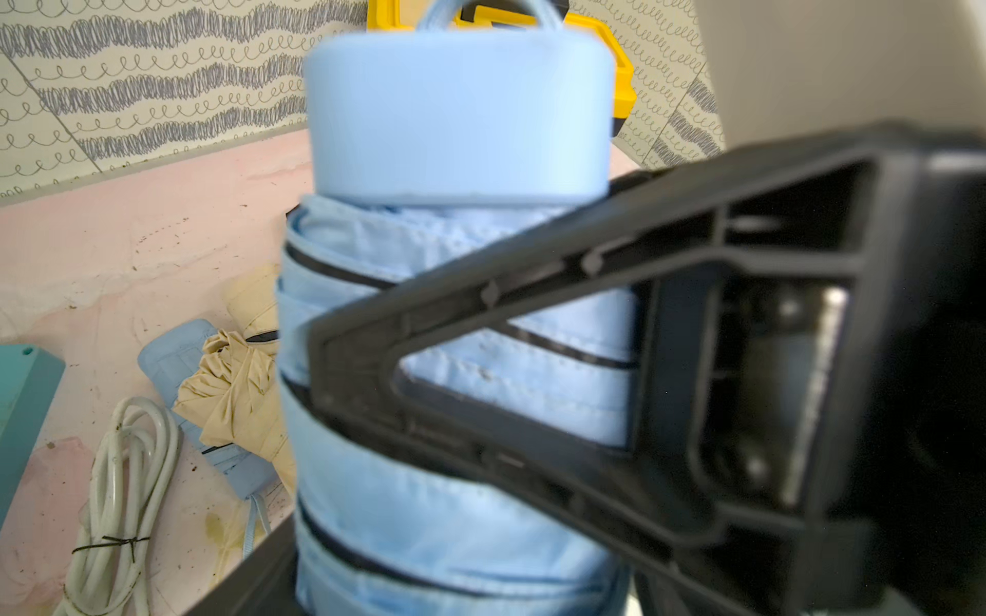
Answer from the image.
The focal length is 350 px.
Which way should the end effector shift to line up with the fabric at x=357, y=507, left or right? Answer in JSON. -> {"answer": "left"}
